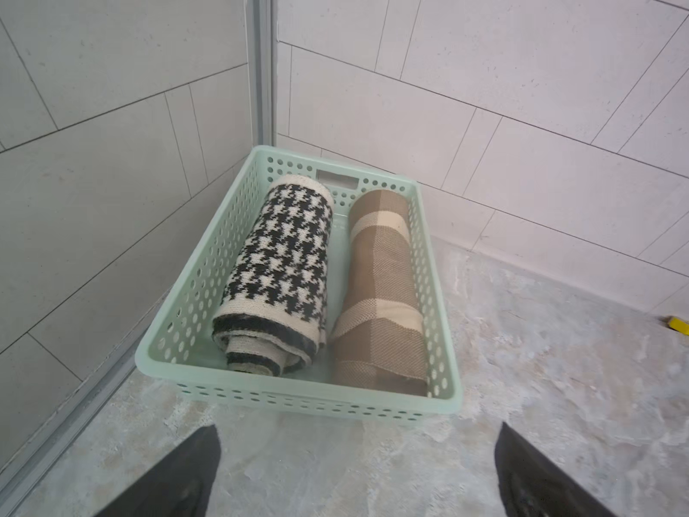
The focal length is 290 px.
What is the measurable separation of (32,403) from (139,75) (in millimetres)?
289

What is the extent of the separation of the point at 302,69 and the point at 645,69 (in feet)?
1.353

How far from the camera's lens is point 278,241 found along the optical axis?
325 millimetres

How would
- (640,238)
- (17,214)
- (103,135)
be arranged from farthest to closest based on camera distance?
(640,238), (103,135), (17,214)

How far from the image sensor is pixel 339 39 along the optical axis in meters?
0.384

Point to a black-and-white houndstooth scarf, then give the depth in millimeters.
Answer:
(283, 255), 319 millimeters

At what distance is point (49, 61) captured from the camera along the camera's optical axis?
0.698ft

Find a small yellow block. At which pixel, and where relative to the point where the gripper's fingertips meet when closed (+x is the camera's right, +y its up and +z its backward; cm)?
[688, 330], offset (55.2, -5.4, -34.0)

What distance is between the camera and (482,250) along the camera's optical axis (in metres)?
0.499

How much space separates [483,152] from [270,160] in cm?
31.1

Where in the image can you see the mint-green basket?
(296, 399)

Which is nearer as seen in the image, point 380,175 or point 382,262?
point 382,262

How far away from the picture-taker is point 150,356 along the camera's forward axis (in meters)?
0.220

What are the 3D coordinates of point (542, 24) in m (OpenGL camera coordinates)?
(0.219, 0.242, -0.315)

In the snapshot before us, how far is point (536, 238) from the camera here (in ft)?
1.510

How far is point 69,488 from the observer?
0.729 ft

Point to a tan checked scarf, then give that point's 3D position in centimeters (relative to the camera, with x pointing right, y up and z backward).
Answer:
(380, 287), at (4.0, -3.0, -31.5)

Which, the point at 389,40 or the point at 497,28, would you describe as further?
the point at 389,40

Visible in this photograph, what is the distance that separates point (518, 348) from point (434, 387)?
184 mm

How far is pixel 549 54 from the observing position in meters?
0.327

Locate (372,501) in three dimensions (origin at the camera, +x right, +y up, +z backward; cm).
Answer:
(2.4, -19.6, -24.1)
